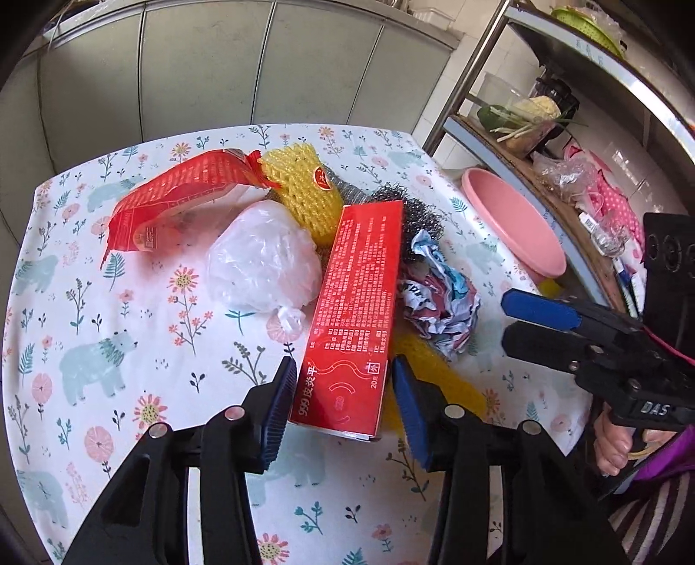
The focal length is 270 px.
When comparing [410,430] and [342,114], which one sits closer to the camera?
[410,430]

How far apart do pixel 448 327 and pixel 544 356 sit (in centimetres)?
6.2

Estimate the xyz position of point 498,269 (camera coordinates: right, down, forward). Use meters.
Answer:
(0.165, -0.028, 0.255)

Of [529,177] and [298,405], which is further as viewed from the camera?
[529,177]

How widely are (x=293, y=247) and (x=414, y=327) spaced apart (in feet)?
0.29

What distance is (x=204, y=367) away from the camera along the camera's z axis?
128 mm

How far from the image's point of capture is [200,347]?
13.3cm

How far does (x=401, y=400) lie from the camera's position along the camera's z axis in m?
0.10

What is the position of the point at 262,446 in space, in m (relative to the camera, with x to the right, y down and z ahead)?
(-0.024, 0.044, 0.067)

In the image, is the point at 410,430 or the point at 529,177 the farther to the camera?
the point at 529,177

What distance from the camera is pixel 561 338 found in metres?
0.10

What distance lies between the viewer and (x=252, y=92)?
65.4 cm

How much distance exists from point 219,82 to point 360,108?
556 millimetres

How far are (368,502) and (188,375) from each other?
4.66 inches

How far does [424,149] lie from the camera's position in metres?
0.63

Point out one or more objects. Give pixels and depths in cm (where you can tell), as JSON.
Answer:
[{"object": "red packet", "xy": [183, 191], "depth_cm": 12.0}, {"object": "flowered tablecloth", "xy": [109, 348]}, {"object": "long red carton", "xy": [361, 304], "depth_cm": 12.7}, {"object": "metal shelf rack", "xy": [499, 163], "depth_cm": 46.7}, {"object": "white plastic bag", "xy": [265, 265], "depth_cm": 12.0}]

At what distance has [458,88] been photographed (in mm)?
470

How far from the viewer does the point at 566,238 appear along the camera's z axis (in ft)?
1.27
